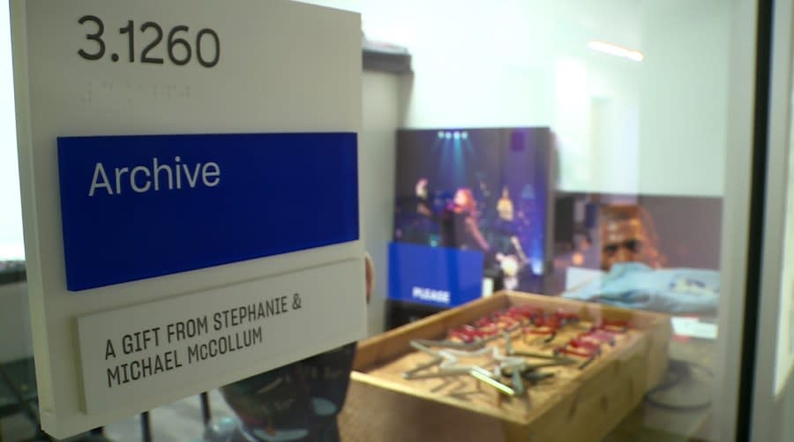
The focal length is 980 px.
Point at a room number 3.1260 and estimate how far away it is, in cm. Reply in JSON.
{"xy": [152, 43], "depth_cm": 55.2}
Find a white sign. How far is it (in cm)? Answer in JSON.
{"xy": [213, 333], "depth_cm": 59.3}
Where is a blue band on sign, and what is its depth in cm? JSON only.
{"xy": [201, 201], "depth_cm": 57.5}
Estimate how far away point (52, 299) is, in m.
0.525
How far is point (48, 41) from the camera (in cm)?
51.0
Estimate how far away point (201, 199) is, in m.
0.575
